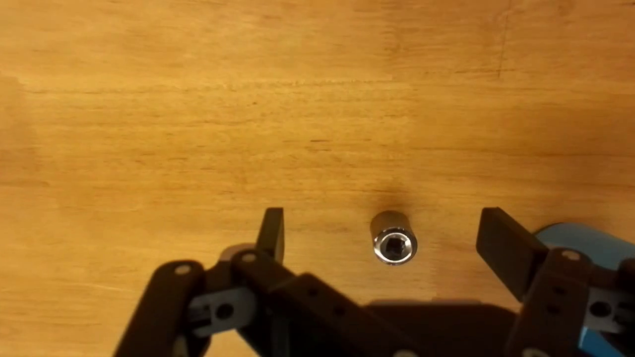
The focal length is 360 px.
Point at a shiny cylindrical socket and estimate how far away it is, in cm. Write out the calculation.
Position in the image: (391, 231)
Endpoints: (389, 210), (398, 265)
Size in the image = √((398 − 389)² + (265 − 210)²) = 56 px
Actual size ≈ 3.6 cm
Distance from the camera = focal length × actual size / size in the image = 360 × 3.6 / 56 = 23.1 cm
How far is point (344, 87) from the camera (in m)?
0.224
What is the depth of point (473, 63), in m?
0.215
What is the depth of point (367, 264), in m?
0.258
